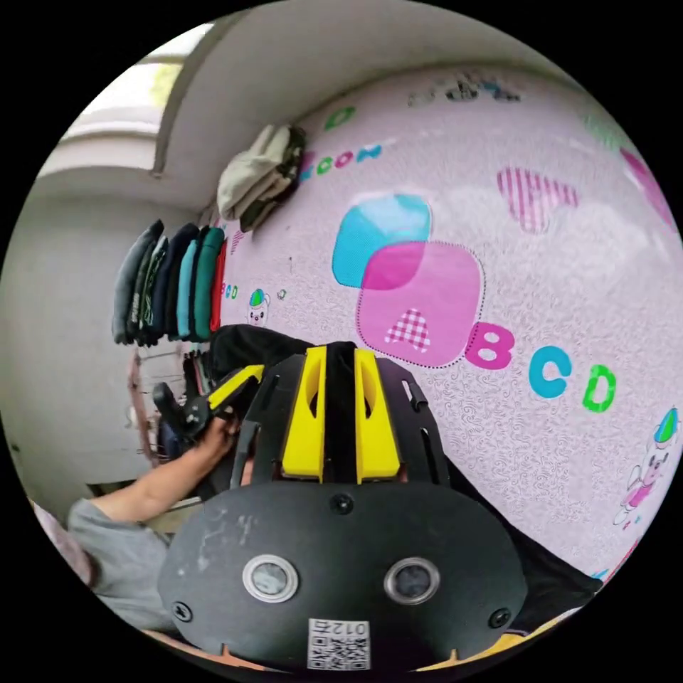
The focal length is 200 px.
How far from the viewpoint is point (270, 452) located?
6.1 cm

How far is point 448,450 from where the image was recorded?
194 mm

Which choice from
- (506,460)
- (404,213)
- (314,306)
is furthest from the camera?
(314,306)

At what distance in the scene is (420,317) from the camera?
22.3cm

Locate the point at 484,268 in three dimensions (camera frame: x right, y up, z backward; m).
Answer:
(0.152, 0.085, -0.175)

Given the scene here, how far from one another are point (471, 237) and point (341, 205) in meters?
0.228

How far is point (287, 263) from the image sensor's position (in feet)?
1.283

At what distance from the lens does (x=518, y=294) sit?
0.154 m

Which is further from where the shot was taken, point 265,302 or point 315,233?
point 265,302

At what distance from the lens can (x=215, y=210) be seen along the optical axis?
36.05 inches

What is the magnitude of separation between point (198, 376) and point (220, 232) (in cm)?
61.4

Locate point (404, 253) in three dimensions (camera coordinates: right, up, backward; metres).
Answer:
(0.077, 0.120, -0.233)

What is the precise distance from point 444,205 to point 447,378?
0.211 m

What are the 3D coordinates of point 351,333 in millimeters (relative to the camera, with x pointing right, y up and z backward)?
(11, 21, -285)

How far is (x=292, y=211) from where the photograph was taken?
0.391m

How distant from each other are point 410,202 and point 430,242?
74 millimetres

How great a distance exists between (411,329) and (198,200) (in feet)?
5.497

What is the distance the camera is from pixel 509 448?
154 mm

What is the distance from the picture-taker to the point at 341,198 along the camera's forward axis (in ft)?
0.980

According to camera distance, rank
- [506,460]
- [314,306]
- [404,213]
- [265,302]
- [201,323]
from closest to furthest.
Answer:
[506,460] → [404,213] → [314,306] → [265,302] → [201,323]

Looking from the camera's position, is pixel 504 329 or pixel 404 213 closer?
pixel 504 329

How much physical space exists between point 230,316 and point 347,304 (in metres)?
0.487

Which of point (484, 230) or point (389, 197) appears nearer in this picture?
point (484, 230)
